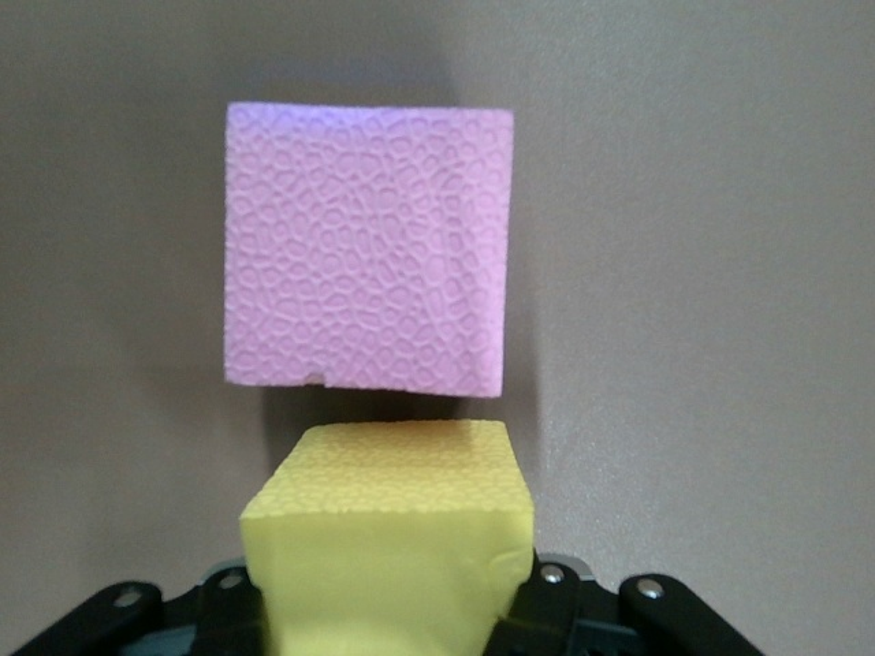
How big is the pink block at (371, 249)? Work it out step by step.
Real span: about 5.9 cm
Edges: (225, 244), (506, 254)
Span in pixels = sqrt((506 - 225)^2 + (254 - 244)^2) = 281 px
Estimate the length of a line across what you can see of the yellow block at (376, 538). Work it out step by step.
Real span: about 6.2 cm
Edges: (244, 538), (532, 538)
Span in pixels = 532 - 244 = 288 px
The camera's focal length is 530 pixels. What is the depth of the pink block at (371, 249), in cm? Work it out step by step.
Depth = focal length * real span / span in pixels = 530 * 5.9 / 281 = 11.1 cm
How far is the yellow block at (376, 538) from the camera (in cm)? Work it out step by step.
Depth = focal length * real span / span in pixels = 530 * 6.2 / 288 = 11.4 cm
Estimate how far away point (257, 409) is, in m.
0.175
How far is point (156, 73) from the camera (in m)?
0.168
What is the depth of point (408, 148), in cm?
11.0
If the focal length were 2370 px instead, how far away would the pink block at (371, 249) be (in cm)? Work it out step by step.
Depth = focal length * real span / span in pixels = 2370 * 5.9 / 281 = 49.8 cm
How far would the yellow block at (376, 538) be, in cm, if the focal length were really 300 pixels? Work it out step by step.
Depth = focal length * real span / span in pixels = 300 * 6.2 / 288 = 6.5 cm
